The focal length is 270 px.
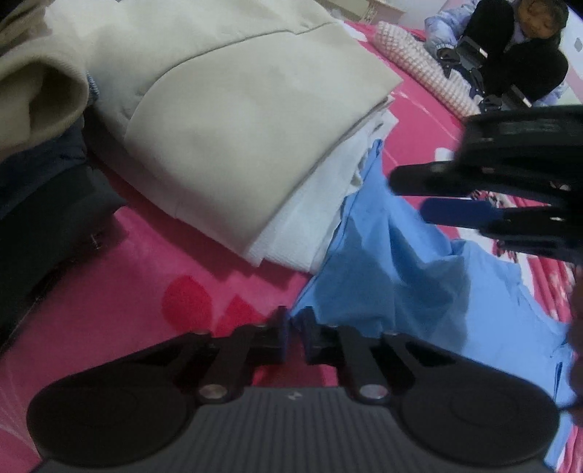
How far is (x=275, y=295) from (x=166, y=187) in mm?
97

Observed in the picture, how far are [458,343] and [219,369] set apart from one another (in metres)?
0.223

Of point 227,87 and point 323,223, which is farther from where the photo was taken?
point 323,223

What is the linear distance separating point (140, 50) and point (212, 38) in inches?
1.74

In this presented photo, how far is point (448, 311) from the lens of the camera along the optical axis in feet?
0.681

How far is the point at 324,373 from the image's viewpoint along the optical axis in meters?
0.169

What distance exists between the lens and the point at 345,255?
0.645ft

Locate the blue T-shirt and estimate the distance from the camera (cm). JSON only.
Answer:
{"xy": [394, 276], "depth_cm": 20.0}

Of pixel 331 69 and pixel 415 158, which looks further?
pixel 415 158

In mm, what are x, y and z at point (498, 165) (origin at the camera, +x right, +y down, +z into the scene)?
(88, -36, 88)

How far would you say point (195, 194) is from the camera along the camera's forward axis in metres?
0.125

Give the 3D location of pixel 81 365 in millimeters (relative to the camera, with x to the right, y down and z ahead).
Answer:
(-128, 71, 117)

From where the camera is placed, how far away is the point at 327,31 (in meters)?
0.185

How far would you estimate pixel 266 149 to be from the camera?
127 mm

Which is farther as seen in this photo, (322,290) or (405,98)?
(405,98)

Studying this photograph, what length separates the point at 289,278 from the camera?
0.187 metres

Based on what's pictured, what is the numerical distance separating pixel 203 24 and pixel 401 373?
0.207 m

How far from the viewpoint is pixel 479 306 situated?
0.761 ft
